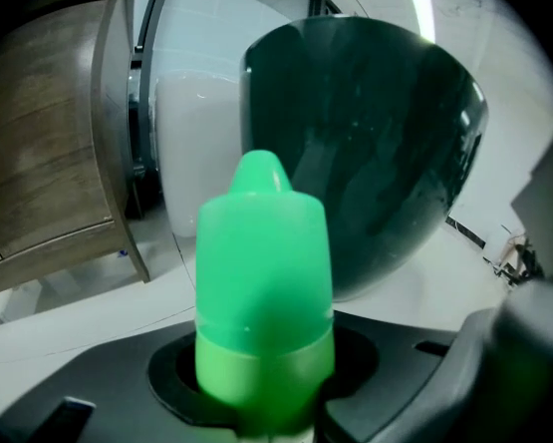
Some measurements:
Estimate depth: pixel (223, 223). 6.8 cm.
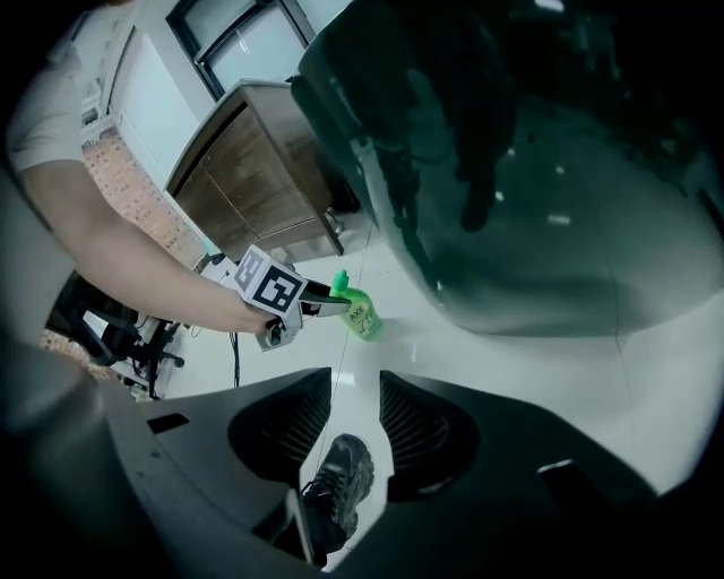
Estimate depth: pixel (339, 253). 76.0 cm.
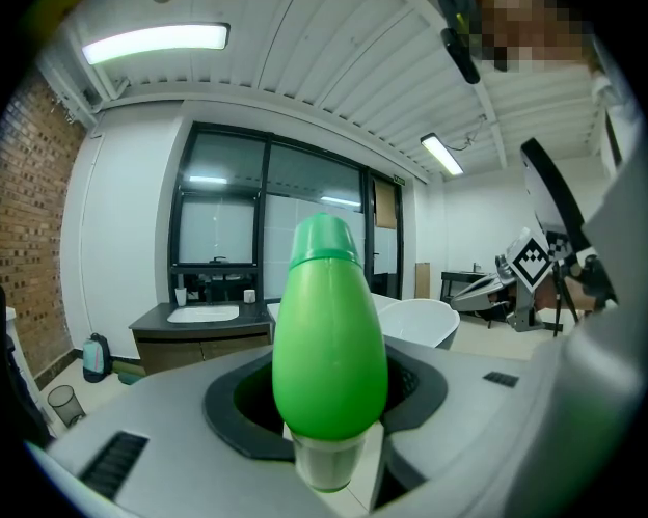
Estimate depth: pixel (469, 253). 231.6 cm.
